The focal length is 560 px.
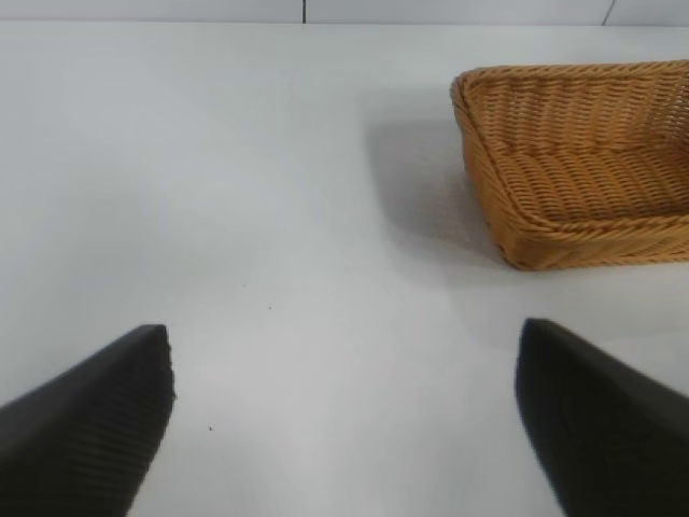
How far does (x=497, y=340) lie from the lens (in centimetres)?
40.9

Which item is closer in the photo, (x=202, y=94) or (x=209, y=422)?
(x=209, y=422)

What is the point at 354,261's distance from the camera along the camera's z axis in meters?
0.445

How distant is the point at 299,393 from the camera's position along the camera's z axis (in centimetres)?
37.3

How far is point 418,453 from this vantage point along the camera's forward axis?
355 millimetres

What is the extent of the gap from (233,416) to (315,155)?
25.6cm

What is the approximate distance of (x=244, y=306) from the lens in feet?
1.346

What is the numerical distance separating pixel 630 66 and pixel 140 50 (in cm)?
49.5

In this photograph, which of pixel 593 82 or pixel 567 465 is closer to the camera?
pixel 567 465

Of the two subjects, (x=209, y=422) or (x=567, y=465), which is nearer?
(x=567, y=465)

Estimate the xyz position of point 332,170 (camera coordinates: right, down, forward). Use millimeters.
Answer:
(-18, -68, 510)

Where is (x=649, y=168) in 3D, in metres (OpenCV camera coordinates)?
(0.283, -0.073, 0.531)

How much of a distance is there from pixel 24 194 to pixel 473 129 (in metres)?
0.369

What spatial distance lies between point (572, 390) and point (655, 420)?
2.3 cm

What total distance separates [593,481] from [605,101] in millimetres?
495

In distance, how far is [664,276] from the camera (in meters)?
0.457

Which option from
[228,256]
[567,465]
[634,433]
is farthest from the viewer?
[228,256]

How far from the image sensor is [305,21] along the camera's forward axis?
2.238ft

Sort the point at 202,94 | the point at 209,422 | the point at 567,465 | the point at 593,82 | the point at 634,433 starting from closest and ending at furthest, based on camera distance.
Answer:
the point at 634,433 < the point at 567,465 < the point at 209,422 < the point at 593,82 < the point at 202,94

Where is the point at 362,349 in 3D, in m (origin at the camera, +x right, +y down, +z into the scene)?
(0.008, 0.074, 0.396)

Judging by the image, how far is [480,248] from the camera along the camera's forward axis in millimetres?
461

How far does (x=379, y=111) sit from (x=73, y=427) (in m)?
0.522

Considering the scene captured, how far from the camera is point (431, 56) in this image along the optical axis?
2.114 feet
